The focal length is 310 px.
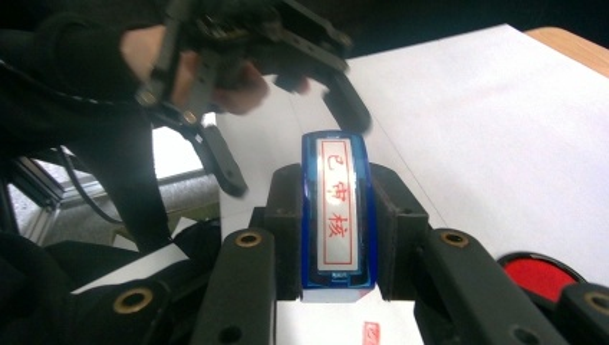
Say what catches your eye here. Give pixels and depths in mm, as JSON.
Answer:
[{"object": "blue stamp", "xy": [338, 209], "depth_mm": 87}]

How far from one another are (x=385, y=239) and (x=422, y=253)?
1.0 centimetres

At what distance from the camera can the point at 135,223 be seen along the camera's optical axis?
487 mm

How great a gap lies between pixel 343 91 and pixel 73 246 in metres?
0.344

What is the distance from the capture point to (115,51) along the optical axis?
23.3 centimetres

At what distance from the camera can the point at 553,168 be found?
12.05 inches

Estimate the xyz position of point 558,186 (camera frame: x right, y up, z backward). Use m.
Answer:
(0.239, -0.013, -0.292)

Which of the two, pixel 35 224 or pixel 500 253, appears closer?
pixel 500 253

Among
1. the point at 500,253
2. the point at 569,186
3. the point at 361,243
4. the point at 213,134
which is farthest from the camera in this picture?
the point at 569,186

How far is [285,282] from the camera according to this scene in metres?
0.079

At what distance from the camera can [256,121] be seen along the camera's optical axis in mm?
415

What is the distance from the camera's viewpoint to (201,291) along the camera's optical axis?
6.7 cm

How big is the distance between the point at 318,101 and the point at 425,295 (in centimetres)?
37.9

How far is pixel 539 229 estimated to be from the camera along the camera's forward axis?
0.870 feet

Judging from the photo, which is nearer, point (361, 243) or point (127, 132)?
point (361, 243)

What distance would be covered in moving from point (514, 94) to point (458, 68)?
0.086 m

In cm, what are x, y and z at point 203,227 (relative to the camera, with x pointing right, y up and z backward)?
(-13.3, -7.4, -41.3)

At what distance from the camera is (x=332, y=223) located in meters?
0.086
